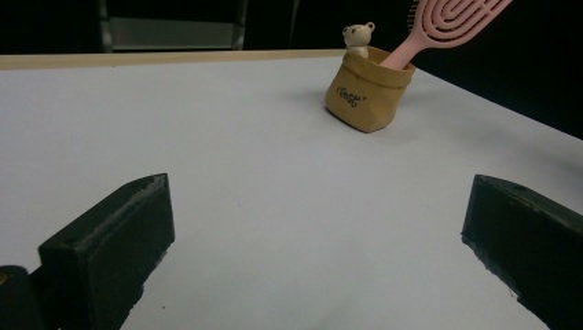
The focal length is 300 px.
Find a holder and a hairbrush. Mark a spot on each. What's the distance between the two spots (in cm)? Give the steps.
Holder: at (367, 87), depth ~ 31.7 cm
Hairbrush: at (448, 21), depth ~ 30.4 cm
Gap in the image plane ~ 10.3 cm
Depth gap = 31.7 - 30.4 = 1.3 cm
Total distance = sqrt(gap in the image plane**2 + depth gap**2) = sqrt(10.3**2 + 1.3**2) = 10.4 cm
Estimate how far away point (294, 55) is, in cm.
60.5
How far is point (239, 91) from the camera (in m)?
0.360
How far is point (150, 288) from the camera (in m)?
0.149
